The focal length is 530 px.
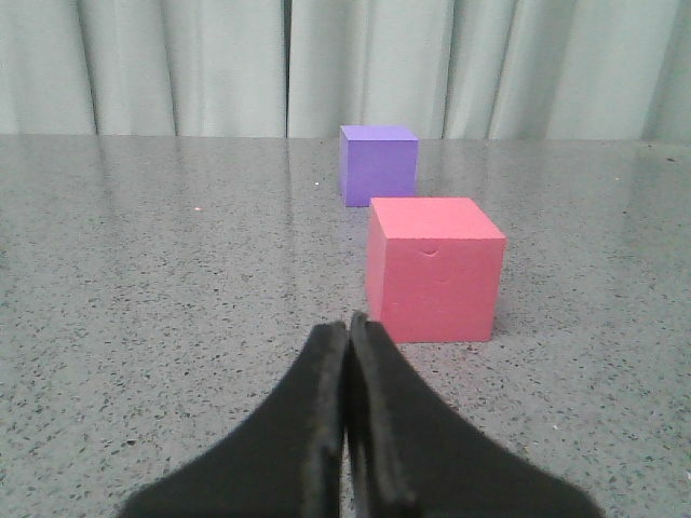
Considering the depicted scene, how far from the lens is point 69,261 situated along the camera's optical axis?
13.84 inches

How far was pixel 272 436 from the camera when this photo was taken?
0.238 ft

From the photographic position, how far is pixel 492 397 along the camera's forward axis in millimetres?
239

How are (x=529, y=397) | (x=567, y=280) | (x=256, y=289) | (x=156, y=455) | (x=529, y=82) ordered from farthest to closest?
(x=529, y=82), (x=567, y=280), (x=256, y=289), (x=529, y=397), (x=156, y=455)

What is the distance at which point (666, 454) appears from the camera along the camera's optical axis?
0.211 metres

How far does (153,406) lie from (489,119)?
625mm

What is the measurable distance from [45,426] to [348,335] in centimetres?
16.5

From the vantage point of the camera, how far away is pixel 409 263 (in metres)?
0.256

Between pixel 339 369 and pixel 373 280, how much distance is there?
0.198m

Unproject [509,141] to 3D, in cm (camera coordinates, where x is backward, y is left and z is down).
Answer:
(-71.9, -22.0, -12.6)

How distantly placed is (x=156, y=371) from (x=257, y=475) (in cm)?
20.6

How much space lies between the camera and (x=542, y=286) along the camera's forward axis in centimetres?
34.0

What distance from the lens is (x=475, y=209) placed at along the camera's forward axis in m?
0.291

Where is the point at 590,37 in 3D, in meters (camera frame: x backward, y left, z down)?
(-0.704, -0.321, -0.261)

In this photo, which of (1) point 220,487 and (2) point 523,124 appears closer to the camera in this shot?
(1) point 220,487

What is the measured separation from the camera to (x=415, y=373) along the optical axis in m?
0.094

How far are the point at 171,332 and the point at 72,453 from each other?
0.273 feet

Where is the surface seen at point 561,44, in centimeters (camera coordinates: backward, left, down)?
(-70.7, -28.6, -25.2)

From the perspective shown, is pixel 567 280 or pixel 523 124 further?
pixel 523 124

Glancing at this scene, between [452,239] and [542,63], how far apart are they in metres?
0.553

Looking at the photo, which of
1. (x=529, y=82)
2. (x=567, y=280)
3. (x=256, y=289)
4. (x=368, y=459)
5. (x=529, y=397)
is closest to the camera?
(x=368, y=459)

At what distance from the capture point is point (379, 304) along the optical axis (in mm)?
269

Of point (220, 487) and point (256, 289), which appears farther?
point (256, 289)
